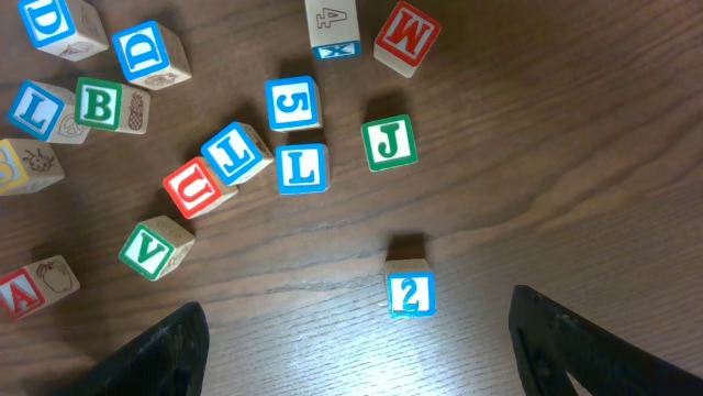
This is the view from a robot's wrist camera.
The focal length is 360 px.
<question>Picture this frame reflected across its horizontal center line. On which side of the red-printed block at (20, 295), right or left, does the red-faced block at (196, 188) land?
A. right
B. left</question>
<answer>A</answer>
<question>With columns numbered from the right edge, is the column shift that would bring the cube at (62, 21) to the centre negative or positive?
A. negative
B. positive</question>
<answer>A</answer>
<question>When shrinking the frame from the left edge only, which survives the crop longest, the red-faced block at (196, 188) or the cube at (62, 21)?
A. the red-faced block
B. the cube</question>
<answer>A</answer>
